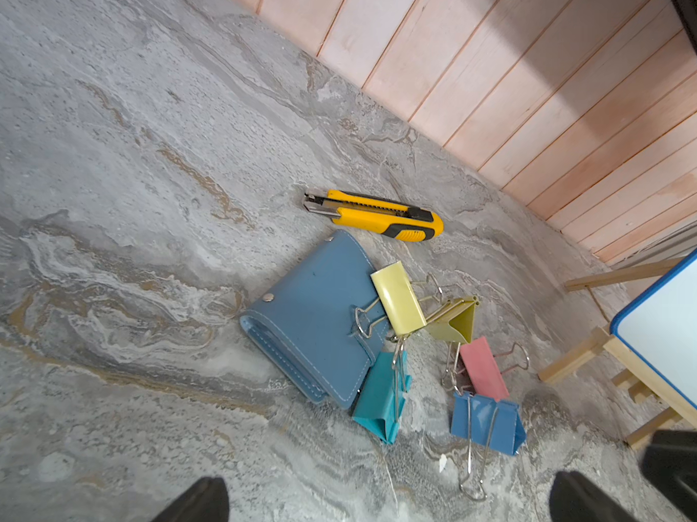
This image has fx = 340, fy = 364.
Question: fingertips to the wallet at (301, 325), forward component along the gripper's axis only in centimetres?
Answer: 10.8

Question: Is the gripper's aim off the wallet at (301, 325) by no more than 3 cm? Write 1 for yes and 0 for no.
Answer: 0

Question: From the tips of the fingers, how far forward along the approach axis is the teal folded-metal binder clip in centimetres?
Answer: 9.7

